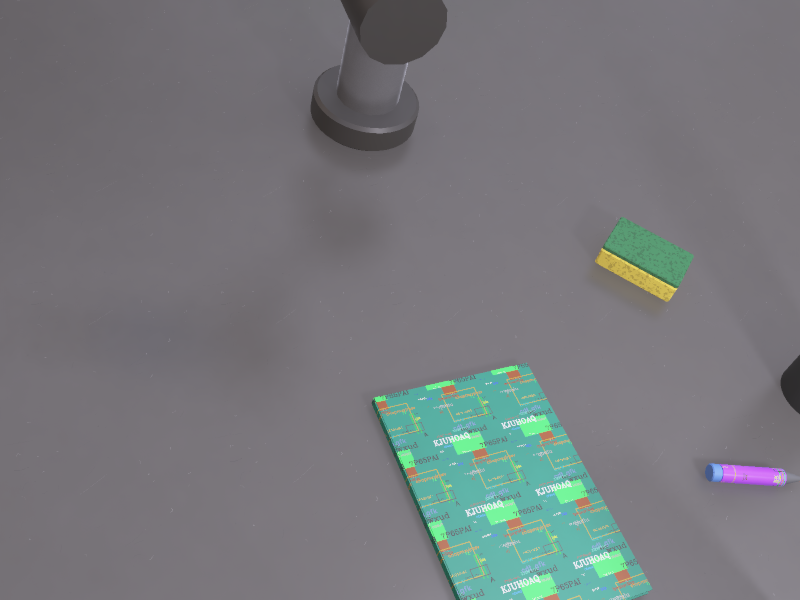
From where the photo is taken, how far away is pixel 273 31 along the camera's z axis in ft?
3.913

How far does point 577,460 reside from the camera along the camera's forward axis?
85.6 cm

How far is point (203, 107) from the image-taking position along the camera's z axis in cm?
107.3

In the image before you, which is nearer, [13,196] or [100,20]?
[13,196]

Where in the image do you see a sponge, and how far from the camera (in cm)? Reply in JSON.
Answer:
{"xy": [644, 259], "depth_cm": 101.8}

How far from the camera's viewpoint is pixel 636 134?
1.213m

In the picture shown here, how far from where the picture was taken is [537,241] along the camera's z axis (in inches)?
41.16

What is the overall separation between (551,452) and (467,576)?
15.4cm

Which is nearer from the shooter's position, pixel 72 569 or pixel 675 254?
pixel 72 569

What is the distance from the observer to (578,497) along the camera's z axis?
0.831 meters

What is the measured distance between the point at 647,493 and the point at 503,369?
0.580ft

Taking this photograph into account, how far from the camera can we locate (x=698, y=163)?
1.200 meters

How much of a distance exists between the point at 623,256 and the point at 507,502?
338mm

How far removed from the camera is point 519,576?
0.771 metres

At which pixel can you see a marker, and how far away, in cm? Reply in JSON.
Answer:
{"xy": [749, 475], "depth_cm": 87.8}

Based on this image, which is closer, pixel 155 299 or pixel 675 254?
pixel 155 299

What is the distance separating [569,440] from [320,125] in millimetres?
470

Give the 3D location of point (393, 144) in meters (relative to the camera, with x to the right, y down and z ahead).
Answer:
(-0.008, -0.182, 1.085)

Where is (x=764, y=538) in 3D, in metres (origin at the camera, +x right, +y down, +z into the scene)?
(0.337, 0.221, 0.856)
